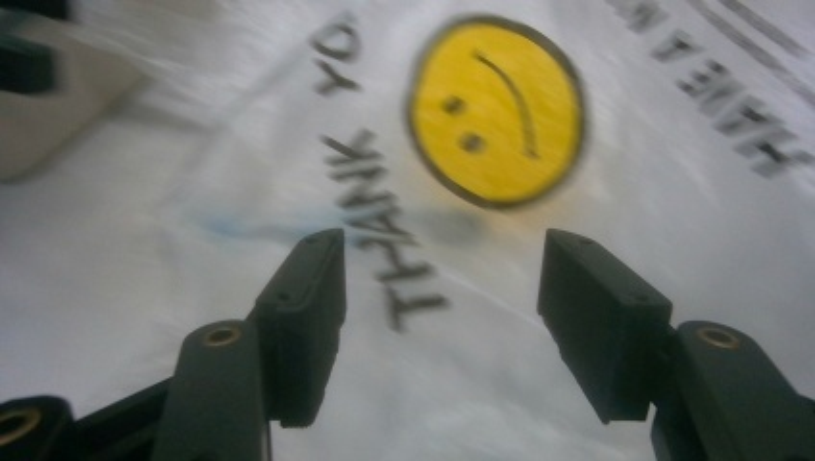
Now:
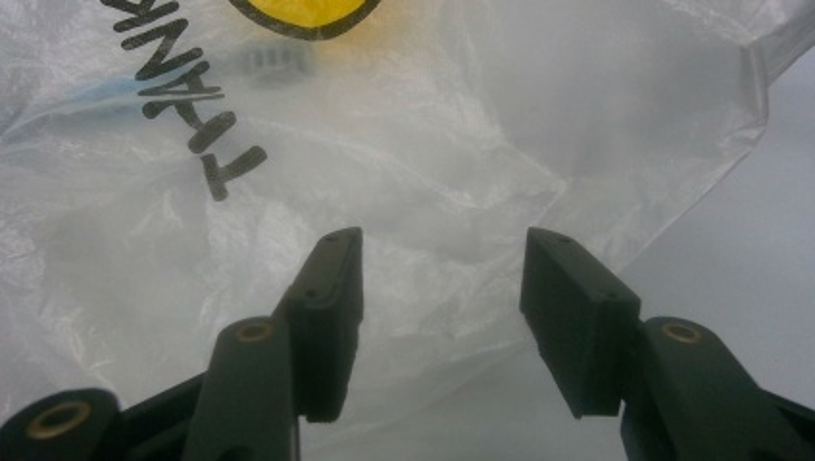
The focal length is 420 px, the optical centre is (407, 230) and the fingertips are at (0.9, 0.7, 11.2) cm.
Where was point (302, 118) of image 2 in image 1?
[477, 276]
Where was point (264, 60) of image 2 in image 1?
[445, 218]
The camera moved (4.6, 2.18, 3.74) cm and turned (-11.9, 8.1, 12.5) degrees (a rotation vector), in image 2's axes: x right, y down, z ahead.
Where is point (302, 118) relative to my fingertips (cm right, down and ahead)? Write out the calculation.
In image 1: (477, 276)
Lens distortion: small
Corrected for the turn = (477, 276) rotated by (11.9, -8.1, -12.5) degrees = (416, 179)
Parallax in x = 416 − 302 = 114 px
Pixels from centre = 416 − 407 = 9 px
Depth = (focal length × move right − pixels from centre × move ahead) ÷ parallax = (420 × 4.6 − 9 × 3.74) ÷ 114 = (1932 − 33.66) ÷ 114 = 1898.34 ÷ 114 = 16.7 cm
Right of the camera = (x − centre x) × depth ÷ focal length = (302 − 407) × 16.7 ÷ 420 = -4.2 cm
Down from the camera = (y − centre y) × depth ÷ focal length = (118 − 230) × 16.7 ÷ 420 = -4.5 cm
From the fingertips = (right, down, depth) − fingertips = (-4.2, -4.5, 16.7) − (0.9, 0.7, 11.2) = (-5.1, -5.2, 5.5) cm
Between the fingers? no
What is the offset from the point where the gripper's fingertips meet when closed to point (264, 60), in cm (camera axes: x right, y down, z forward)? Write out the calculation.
In image 1: (445, 218)
Lens distortion: small
Corrected for the turn = (445, 218) rotated by (11.9, -8.1, -12.5) degrees = (373, 128)
Parallax in x = 373 − 264 = 109 px
Pixels from centre = 373 − 407 = -34 px
Depth = (focal length × move right − pixels from centre × move ahead) ÷ parallax = (420 × 4.6 − (-34) × 3.74) ÷ 109 = (1932 − (-127.16)) ÷ 109 = 2059.16 ÷ 109 = 18.9 cm
Right of the camera = (x − centre x) × depth ÷ focal length = (264 − 407) × 18.9 ÷ 420 = -6.4 cm
Down from the camera = (y − centre y) × depth ÷ focal length = (60 − 230) × 18.9 ÷ 420 = -7.6 cm
From the fingertips = (right, down, depth) − fingertips = (-6.4, -7.6, 18.9) − (0.9, 0.7, 11.2) = (-7.3, -8.3, 7.7) cm
Between the fingers? no
